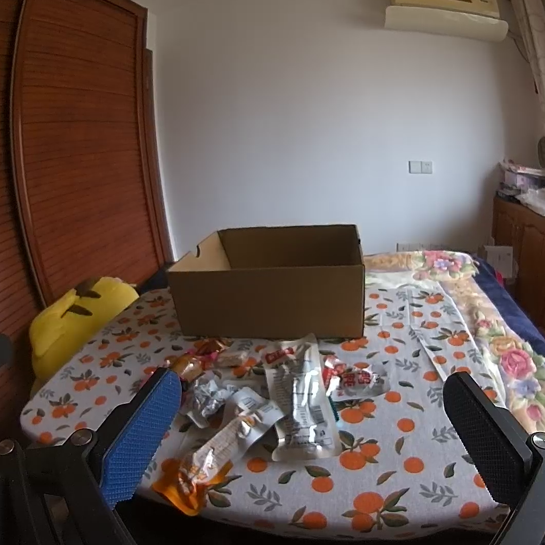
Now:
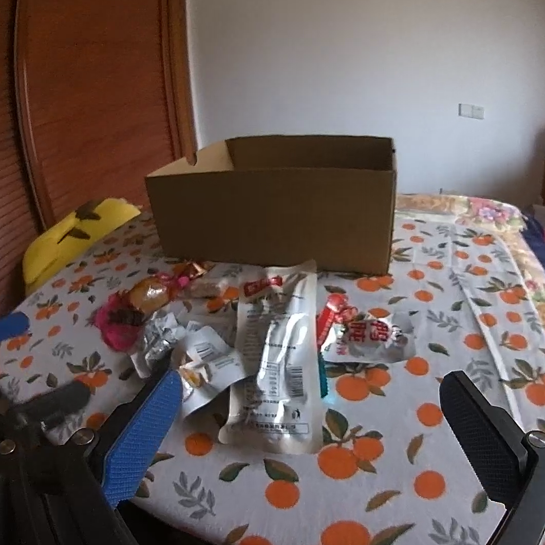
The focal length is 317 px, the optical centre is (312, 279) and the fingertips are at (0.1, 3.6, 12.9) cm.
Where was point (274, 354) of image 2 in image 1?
[300, 399]
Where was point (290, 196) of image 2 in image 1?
[288, 288]
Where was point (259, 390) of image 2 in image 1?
[296, 422]
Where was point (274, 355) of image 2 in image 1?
[300, 400]
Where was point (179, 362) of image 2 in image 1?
[234, 413]
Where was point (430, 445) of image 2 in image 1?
[409, 442]
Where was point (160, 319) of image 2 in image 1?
[204, 385]
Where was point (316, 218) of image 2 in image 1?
[308, 302]
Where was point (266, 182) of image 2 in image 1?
[269, 279]
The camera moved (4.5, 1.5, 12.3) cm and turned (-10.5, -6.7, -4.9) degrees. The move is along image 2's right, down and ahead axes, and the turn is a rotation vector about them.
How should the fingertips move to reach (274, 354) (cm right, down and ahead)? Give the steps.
Match in image 1: (300, 399)
Lens distortion: small
With the camera's turn undone = (300, 399) rotated by (10.5, 6.7, 4.9) degrees = (330, 336)
Disparity in x = 330 - 274 = 56 px
Pixels from centre = 330 - 312 = 18 px
Depth = (focal length · move right - pixels from centre · move ahead) / disparity = (317 · 4.5 - 18 · 12.3) / 56 = (1426.5 - 221.4) / 56 = 1205.1 / 56 = 21.5 cm
Right of the camera ≈ -2.6 cm
Down from the camera ≈ 5.3 cm
From the fingertips = (right, down, depth) - fingertips = (-2.6, 5.3, 21.5) - (0.1, 3.6, 12.9) = (-2.7, 1.7, 8.6) cm
Between the fingers? no
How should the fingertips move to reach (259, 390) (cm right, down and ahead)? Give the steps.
Match in image 1: (296, 422)
Lens distortion: small
With the camera's turn undone = (296, 422) rotated by (10.5, 6.7, 4.9) degrees = (324, 356)
Disparity in x = 324 - 259 = 65 px
Pixels from centre = 324 - 312 = 12 px
Depth = (focal length · move right - pixels from centre · move ahead) / disparity = (317 · 4.5 - 12 · 12.3) / 65 = (1426.5 - 147.6) / 65 = 1278.9 / 65 = 19.7 cm
Right of the camera ≈ -3.5 cm
Down from the camera ≈ 7.3 cm
From the fingertips = (right, down, depth) - fingertips = (-3.5, 7.3, 19.7) - (0.1, 3.6, 12.9) = (-3.6, 3.7, 6.8) cm
Between the fingers? no
